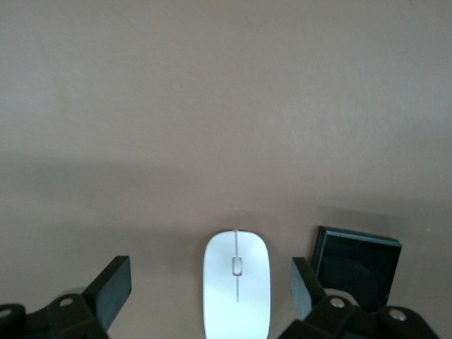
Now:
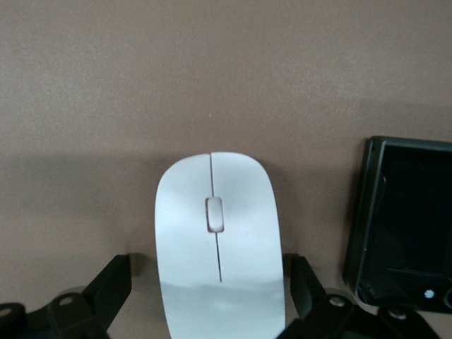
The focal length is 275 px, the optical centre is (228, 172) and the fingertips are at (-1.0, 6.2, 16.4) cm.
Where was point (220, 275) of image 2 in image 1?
[237, 298]
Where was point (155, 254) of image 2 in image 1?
[201, 286]
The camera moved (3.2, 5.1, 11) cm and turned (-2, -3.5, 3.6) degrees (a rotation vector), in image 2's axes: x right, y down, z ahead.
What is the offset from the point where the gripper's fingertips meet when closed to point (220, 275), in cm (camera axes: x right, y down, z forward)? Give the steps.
Same point in image 1: (237, 298)
Lens distortion: small
With the camera's turn undone = (237, 298) rotated by (2, 3.5, -3.6) degrees = (261, 286)
Parallax in x = 261 - 220 = 41 px
Pixels from centre = 261 - 228 = 33 px
Depth = (focal length · move right - pixels from centre · move ahead) / parallax = (275 · 3.2 - 33 · 11) / 41 = (880 - 363) / 41 = 517 / 41 = 12.6 cm
Right of the camera = (x - centre x) · depth / focal length = (220 - 228) · 12.6 / 275 = -0.4 cm
Down from the camera = (y - centre y) · depth / focal length = (275 - 172) · 12.6 / 275 = 4.7 cm
From the fingertips = (right, down, depth) - fingertips = (-0.4, 4.7, 12.6) - (-1.0, 6.2, 16.4) = (0.6, -1.5, -3.8) cm
Would closing now pinch that exact spot? maybe
